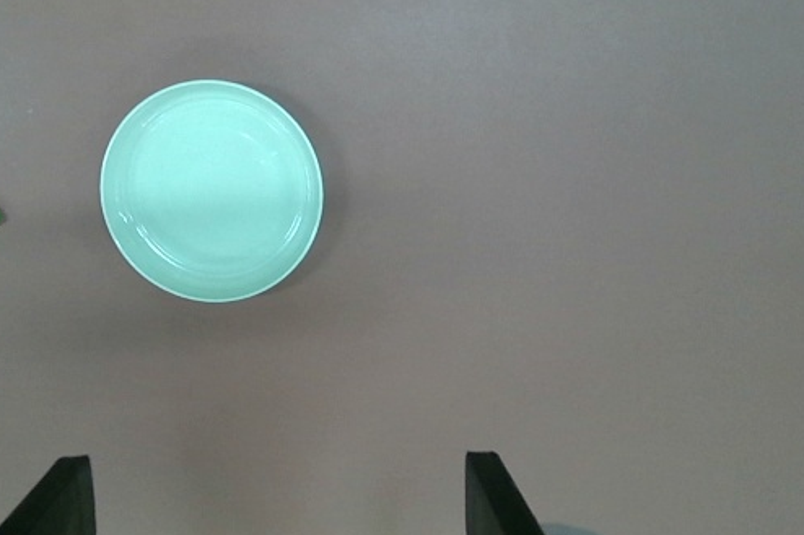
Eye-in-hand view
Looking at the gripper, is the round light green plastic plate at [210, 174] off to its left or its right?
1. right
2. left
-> 2
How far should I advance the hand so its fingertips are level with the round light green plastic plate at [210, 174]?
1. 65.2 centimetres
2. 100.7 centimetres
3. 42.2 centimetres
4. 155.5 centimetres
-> 3
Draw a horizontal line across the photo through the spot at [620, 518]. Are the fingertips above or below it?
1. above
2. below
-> 1
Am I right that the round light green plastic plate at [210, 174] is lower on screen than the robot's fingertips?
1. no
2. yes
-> 1
